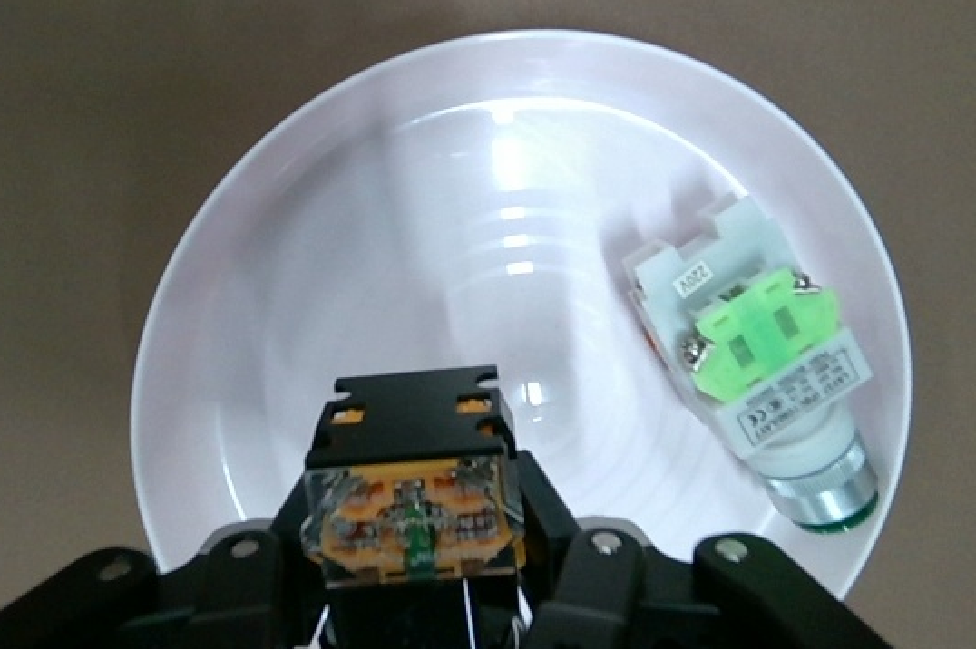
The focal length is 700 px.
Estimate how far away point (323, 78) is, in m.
0.162
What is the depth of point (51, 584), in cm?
10.5
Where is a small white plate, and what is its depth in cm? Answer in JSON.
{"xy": [445, 214], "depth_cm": 16.8}
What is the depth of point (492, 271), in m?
0.172
